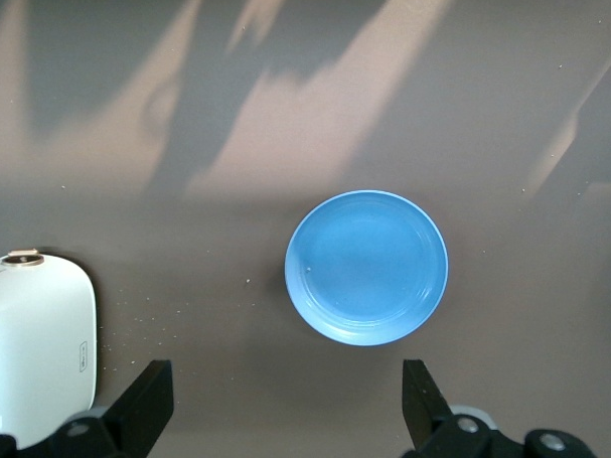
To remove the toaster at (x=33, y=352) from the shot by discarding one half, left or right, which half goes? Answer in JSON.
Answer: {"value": "left"}
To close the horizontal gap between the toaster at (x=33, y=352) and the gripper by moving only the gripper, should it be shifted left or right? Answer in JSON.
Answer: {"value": "left"}
